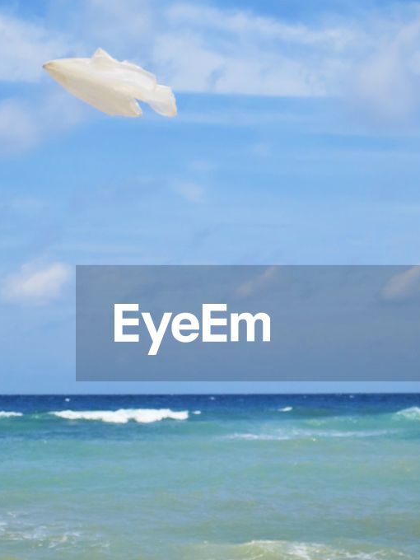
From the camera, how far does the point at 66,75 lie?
3.96 m

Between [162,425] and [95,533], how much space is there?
26118 millimetres

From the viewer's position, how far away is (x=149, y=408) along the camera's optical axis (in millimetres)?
67961

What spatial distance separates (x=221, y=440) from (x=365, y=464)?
8.84 m

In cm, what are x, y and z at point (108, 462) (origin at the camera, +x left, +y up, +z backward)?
(230, -413, -2125)

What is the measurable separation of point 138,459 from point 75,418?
21.5 metres

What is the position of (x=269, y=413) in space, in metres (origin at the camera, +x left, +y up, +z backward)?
(-3.25, -7.28, -51.56)

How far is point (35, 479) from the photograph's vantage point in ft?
58.5

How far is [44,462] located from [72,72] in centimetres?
1846

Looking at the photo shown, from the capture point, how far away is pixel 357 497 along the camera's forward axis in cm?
1536

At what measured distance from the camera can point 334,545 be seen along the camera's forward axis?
11.3 m

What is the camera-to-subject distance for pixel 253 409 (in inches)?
2283

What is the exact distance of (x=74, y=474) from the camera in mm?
18675

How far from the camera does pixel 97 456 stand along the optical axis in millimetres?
22786

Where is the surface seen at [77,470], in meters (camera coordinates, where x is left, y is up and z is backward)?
(2.74, -3.95, -19.44)

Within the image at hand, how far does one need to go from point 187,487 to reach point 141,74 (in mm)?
13514

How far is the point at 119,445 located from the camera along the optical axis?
2626 centimetres

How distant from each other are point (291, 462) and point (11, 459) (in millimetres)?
6490
